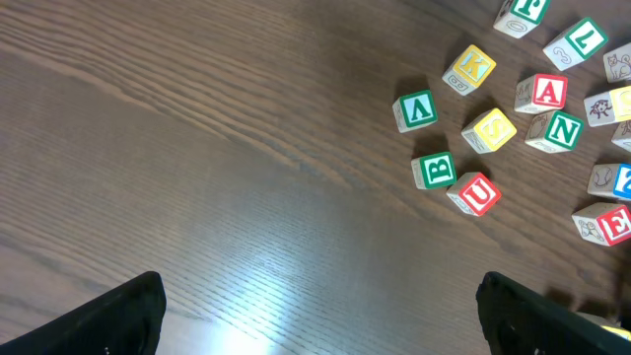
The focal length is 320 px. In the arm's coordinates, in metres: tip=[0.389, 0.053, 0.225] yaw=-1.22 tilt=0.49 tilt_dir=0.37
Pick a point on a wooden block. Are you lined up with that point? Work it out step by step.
Wooden block: at (467, 73)
Where the gripper would land: (318, 218)
Error right in the picture ~ 0.138 m
Error up in the picture ~ 0.139 m
Picture right, in the arm's axes = (cos(yaw), sin(yaw)) = (cos(-1.22), sin(-1.22)) = (0.344, -0.939)
Picture up, in the arm's axes = (-sin(yaw), cos(yaw)) = (0.939, 0.344)
Move = error right * picture right + error up * picture up = 0.138 * (0.344, -0.939) + 0.139 * (0.939, 0.344) = (0.178, -0.082) m
Goal = tip + move = (0.389, 0.053) + (0.178, -0.082) = (0.567, -0.029) m
Length of the move = sqrt(0.178**2 + (-0.082)**2) = 0.196 m
Lined up (within 0.02 m)? 0.196 >= 0.02, so no
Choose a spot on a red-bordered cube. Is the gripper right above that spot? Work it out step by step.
Red-bordered cube: at (474, 193)
Where the gripper would land: (318, 218)
Error right in the picture ~ 0.144 m
Error up in the picture ~ 0.027 m
Picture right, in the arm's axes = (cos(yaw), sin(yaw)) = (cos(-1.22), sin(-1.22)) = (0.344, -0.939)
Picture up, in the arm's axes = (-sin(yaw), cos(yaw)) = (0.939, 0.344)
Move = error right * picture right + error up * picture up = 0.144 * (0.344, -0.939) + 0.027 * (0.939, 0.344) = (0.075, -0.126) m
Goal = tip + move = (0.389, 0.053) + (0.075, -0.126) = (0.464, -0.073) m
Length of the move = sqrt(0.075**2 + (-0.126)**2) = 0.147 m
Lined up (within 0.02 m)? 0.147 >= 0.02, so no
